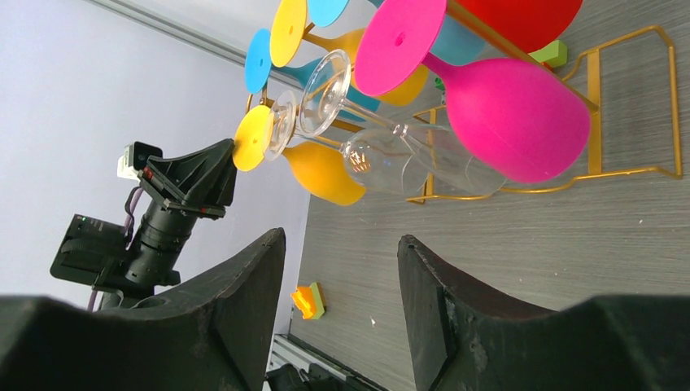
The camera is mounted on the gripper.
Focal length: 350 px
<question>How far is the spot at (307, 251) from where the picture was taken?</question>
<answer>92.5 centimeters</answer>
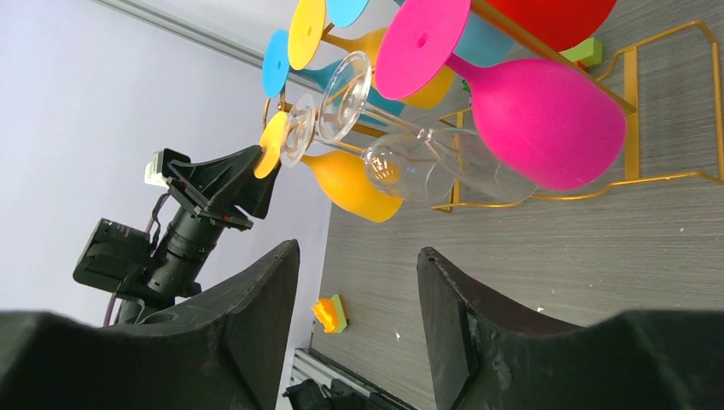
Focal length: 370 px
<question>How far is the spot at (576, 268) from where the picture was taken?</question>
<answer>43.4 centimeters</answer>
